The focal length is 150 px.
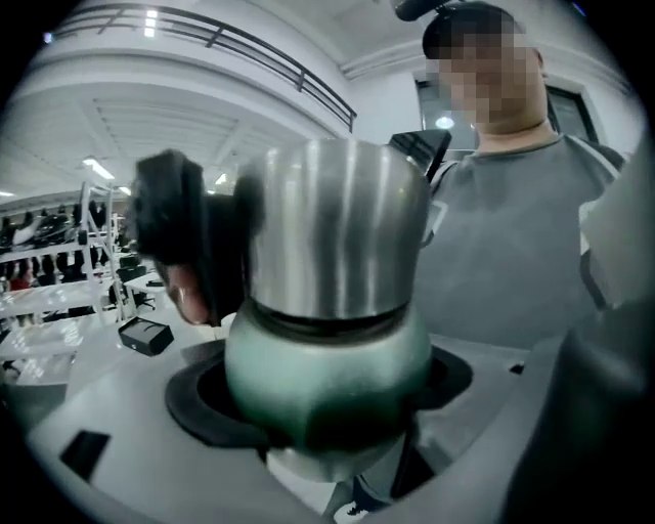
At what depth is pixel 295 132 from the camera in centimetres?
147.9

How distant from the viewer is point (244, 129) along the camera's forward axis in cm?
142.0

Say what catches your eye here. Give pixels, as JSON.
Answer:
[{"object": "lid", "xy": [334, 230]}]

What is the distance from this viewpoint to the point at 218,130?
154.2 centimetres

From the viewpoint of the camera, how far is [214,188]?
3.772m
